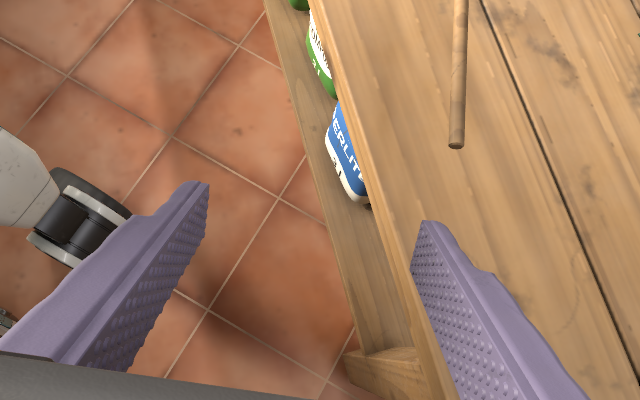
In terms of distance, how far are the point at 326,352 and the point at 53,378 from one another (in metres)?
1.18

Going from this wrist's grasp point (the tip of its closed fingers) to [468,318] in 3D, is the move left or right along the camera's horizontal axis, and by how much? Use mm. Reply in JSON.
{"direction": "right", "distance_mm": 46}

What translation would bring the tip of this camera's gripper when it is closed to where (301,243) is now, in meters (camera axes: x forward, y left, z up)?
(1.060, 0.045, -0.101)

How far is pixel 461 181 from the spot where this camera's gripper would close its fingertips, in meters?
0.23

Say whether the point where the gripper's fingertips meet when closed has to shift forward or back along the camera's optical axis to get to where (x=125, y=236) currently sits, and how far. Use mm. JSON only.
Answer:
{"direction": "back", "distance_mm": 67}

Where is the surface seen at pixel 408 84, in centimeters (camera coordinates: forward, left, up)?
(42.1, -7.6, 9.9)

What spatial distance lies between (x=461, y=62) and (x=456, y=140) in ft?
0.19

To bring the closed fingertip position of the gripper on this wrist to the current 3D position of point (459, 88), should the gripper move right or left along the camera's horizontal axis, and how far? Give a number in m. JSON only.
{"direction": "right", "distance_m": 0.095}

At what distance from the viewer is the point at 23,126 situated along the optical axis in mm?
1283

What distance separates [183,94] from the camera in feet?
4.44

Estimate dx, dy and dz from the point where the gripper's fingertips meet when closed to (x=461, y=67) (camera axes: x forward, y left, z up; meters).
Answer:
(0.121, -0.098, 0.100)

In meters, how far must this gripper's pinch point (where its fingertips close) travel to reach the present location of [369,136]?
0.21

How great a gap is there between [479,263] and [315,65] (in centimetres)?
77.7

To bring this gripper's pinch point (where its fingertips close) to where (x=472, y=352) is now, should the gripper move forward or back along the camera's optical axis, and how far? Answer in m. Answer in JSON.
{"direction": "back", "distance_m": 0.074}

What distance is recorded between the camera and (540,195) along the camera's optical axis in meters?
0.40

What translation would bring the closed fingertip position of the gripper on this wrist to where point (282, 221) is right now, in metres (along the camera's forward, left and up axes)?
(1.071, 0.095, -0.044)

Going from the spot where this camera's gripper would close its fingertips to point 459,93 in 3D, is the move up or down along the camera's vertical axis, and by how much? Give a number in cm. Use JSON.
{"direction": "up", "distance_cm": 8.2}

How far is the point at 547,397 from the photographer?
104 millimetres

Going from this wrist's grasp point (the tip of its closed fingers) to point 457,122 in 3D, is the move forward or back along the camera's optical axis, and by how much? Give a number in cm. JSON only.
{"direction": "forward", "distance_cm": 10.9}

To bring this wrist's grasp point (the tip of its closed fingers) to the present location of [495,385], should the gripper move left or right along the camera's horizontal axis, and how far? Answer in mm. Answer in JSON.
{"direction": "right", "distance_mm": 45}
